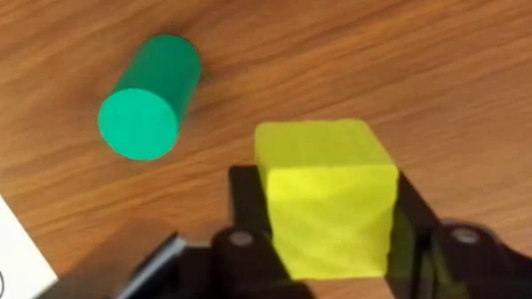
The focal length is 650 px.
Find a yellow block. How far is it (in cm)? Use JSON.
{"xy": [328, 220], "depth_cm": 15.0}
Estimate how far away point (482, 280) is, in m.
0.107
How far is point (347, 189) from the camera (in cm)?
14.8
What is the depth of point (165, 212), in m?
0.327
